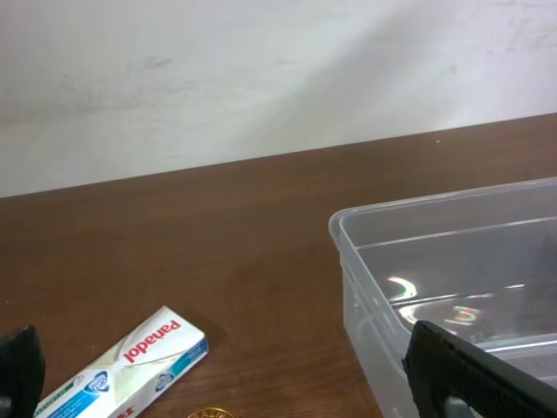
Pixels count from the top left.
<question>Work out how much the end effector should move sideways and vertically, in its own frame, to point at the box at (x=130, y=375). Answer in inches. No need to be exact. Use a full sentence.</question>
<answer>It's 3 inches to the left and 6 inches down in the gripper's frame.</answer>
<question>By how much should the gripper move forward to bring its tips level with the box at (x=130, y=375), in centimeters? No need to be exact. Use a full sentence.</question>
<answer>For the fingertips to be even with the box at (x=130, y=375), the arm must advance 11 centimeters.</answer>
